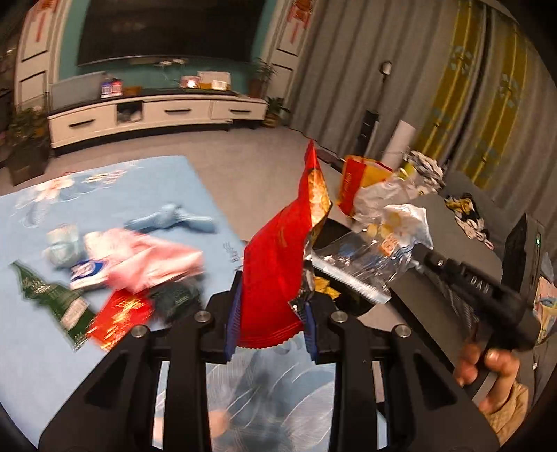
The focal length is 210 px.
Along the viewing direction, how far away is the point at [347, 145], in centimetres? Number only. 202.5
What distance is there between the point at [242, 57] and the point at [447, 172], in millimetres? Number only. 2132
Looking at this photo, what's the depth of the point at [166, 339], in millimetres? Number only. 66
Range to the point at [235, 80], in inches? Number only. 72.6
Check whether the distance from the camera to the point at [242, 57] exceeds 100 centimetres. Yes
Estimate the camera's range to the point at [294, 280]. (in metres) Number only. 0.089
